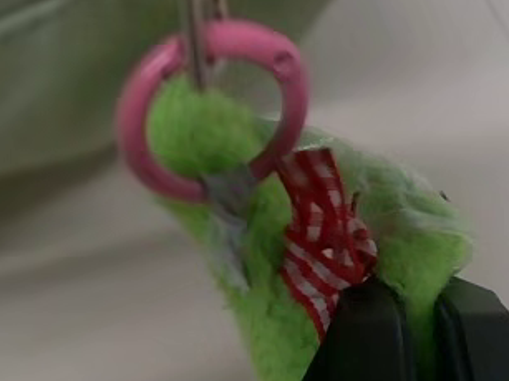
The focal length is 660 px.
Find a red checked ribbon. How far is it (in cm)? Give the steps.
Position in the image: (332, 254)
Edge pixels: (285, 255), (360, 220)
Apparent size = sqrt((360 - 285)^2 + (255 - 220)^2) = 83 px
True size ≈ 1.2 cm
Distance from the camera = focal length * true size / apparent size = 660 * 1.2 / 83 = 9.5 cm
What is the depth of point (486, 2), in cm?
23.8
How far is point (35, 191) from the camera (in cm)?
14.7
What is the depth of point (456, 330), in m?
0.076
